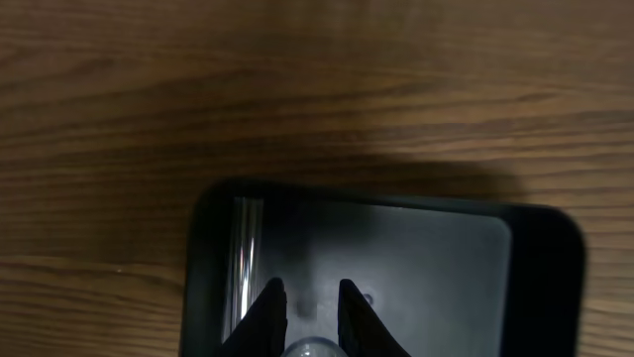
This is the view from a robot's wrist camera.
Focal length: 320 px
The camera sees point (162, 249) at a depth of 190 mm.
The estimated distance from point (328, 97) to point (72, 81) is 154 mm.
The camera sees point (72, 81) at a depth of 191 mm.
